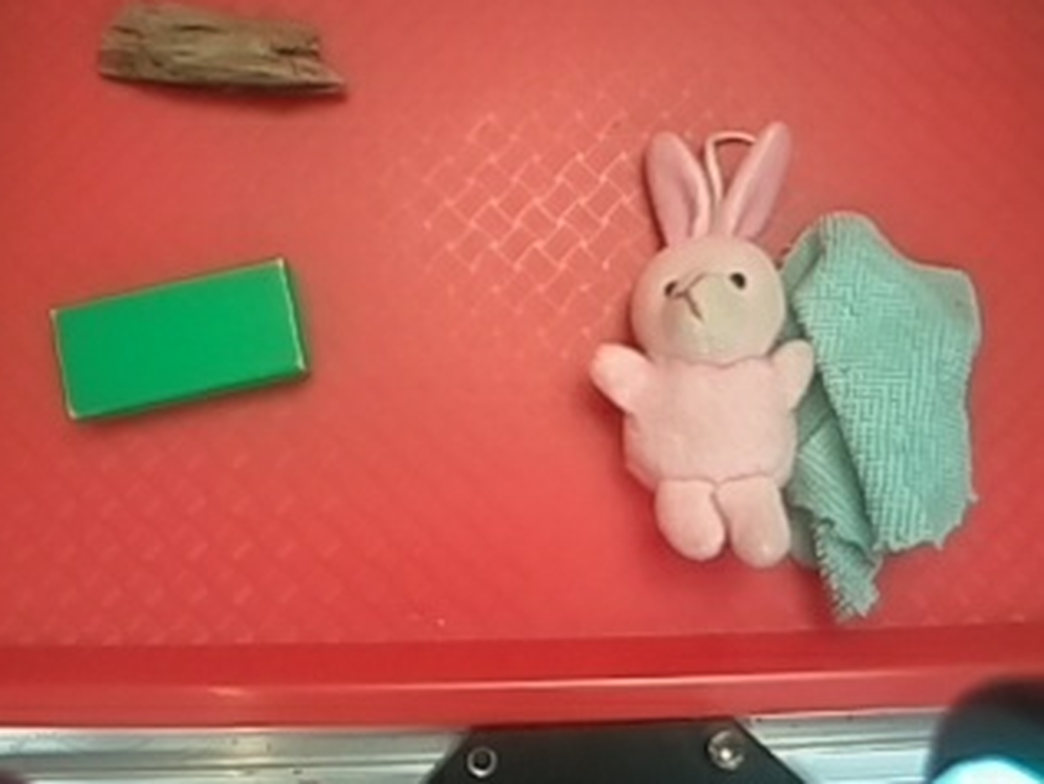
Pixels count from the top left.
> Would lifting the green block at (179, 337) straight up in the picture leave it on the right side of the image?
No.
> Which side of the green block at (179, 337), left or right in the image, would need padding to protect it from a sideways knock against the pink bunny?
Right.
